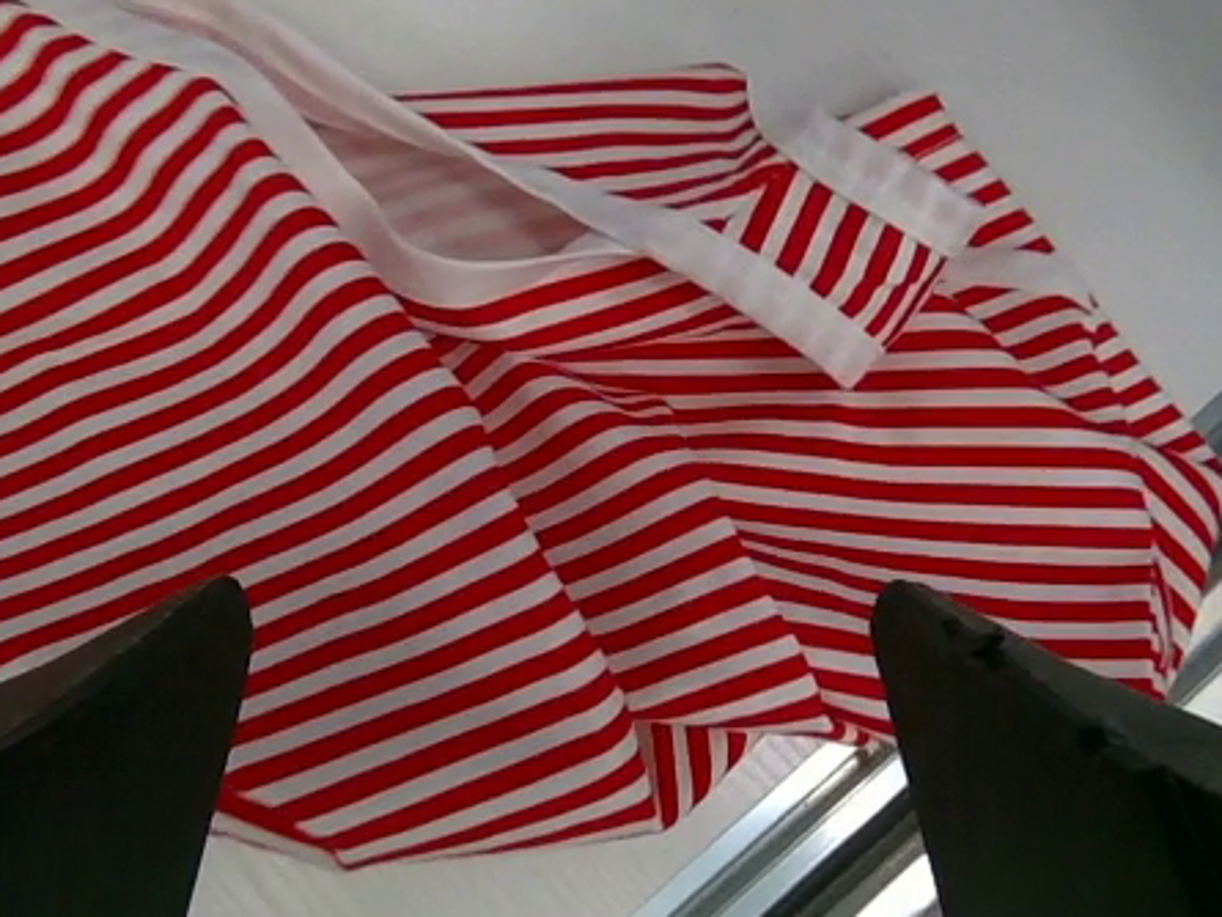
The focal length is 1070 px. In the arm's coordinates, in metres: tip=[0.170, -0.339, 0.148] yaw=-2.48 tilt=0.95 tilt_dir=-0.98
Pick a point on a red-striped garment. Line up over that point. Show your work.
Red-striped garment: at (564, 402)
Going straight down, the gripper lands at: (541, 601)
Error right in the image ≈ 0.005 m
Error up in the image ≈ 0.044 m
Image right, in the arm's axes = (cos(yaw), sin(yaw)) = (cos(-2.48), sin(-2.48)) = (-0.789, -0.614)
Image up, in the arm's axes = (-sin(yaw), cos(yaw)) = (0.614, -0.789)
Move = error right · image right + error up · image up = 0.005 · (-0.789, -0.614) + 0.044 · (0.614, -0.789) = (0.023, -0.038) m
Goal = tip + move = (0.170, -0.339) + (0.023, -0.038) = (0.193, -0.377) m
Distance to move = √(0.023² + (-0.038)²) = 0.044 m
Lined up to begin with (within 0.02 m)? 0.044 ≥ 0.02, so no
